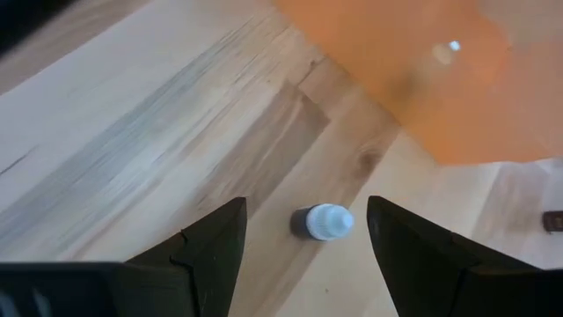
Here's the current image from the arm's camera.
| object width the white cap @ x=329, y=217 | 0.017 metres |
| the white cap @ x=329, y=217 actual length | 0.024 metres |
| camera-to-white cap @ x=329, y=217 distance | 0.130 metres |
